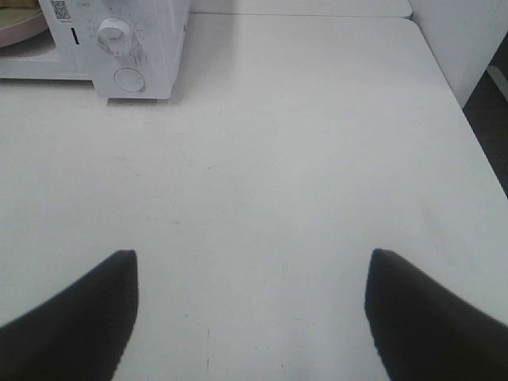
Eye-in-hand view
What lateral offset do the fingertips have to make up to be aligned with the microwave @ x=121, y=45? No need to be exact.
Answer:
left 14 centimetres
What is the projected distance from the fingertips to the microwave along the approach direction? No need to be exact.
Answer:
around 35 centimetres
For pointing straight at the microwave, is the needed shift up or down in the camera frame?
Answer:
up
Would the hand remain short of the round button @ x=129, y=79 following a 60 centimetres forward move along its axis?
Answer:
no
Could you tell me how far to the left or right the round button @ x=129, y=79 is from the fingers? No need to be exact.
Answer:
left 14 centimetres
